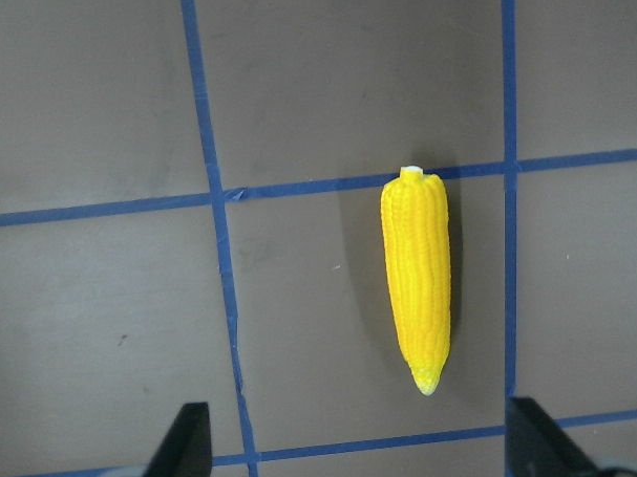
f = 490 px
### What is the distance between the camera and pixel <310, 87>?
about 37.4 cm

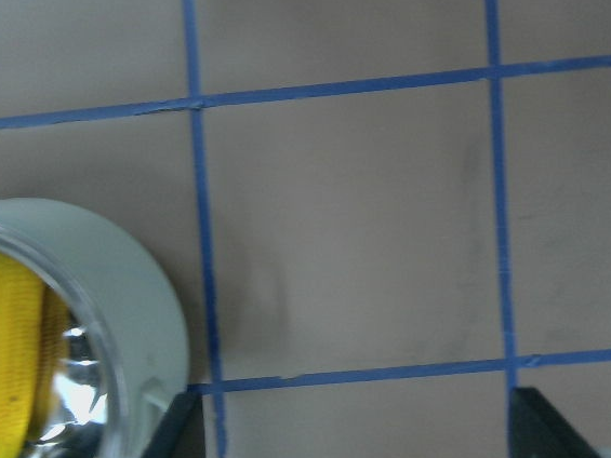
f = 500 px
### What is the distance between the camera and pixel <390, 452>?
about 42.9 cm

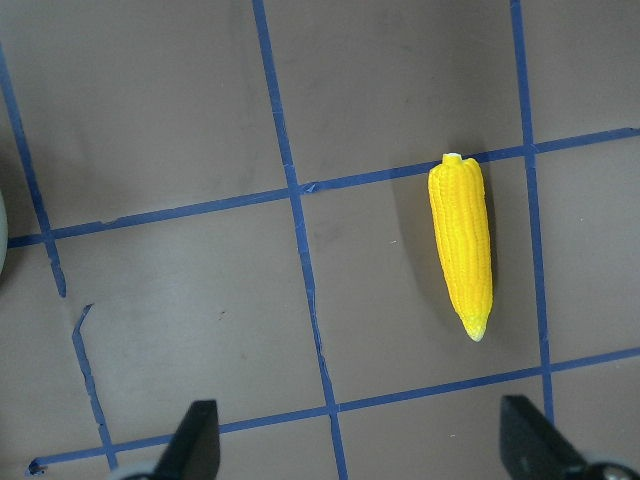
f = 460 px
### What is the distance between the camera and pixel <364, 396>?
about 51.1 cm

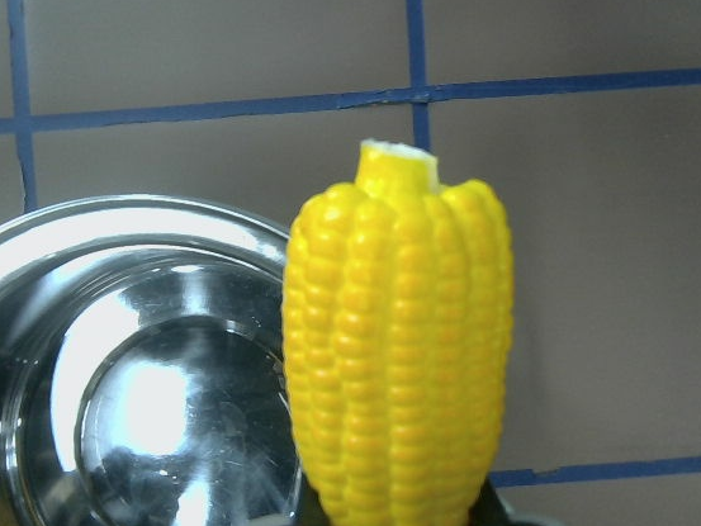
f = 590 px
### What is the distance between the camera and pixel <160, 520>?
about 31.7 cm

